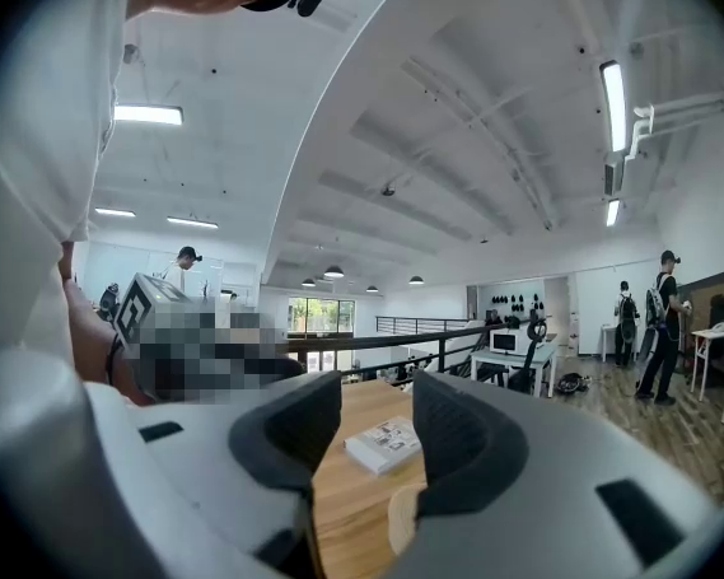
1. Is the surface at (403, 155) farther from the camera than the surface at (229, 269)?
Nope.
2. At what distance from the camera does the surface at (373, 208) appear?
The picture puts the surface at (373, 208) at a depth of 4.22 metres.
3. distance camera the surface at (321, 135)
The estimated depth of the surface at (321, 135) from the camera is 0.86 metres.
